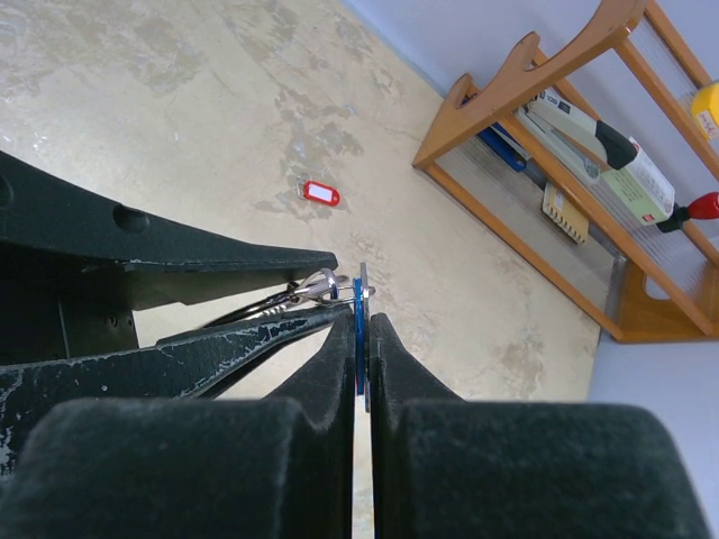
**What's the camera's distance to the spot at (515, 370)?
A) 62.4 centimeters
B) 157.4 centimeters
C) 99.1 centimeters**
A)

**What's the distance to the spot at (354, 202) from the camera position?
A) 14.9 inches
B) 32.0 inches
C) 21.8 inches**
C)

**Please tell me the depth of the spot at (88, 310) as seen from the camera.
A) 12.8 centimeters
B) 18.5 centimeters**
A)

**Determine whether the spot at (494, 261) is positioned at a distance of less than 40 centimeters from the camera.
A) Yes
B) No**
B)

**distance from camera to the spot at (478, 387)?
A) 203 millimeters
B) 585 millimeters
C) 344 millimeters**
B)

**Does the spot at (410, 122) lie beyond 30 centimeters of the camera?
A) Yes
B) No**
A)

